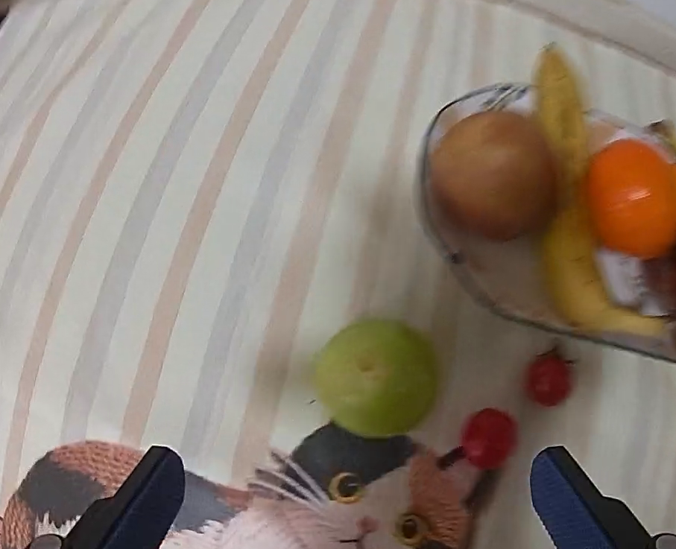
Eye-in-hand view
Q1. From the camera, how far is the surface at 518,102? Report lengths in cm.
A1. Roughly 26.5 cm

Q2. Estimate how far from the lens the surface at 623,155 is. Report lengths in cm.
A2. Roughly 18.9 cm

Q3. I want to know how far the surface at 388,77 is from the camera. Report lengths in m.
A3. Roughly 0.296 m

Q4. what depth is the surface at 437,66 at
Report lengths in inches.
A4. Roughly 11.9 in

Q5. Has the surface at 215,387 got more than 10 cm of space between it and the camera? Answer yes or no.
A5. Yes

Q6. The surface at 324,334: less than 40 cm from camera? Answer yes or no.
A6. Yes

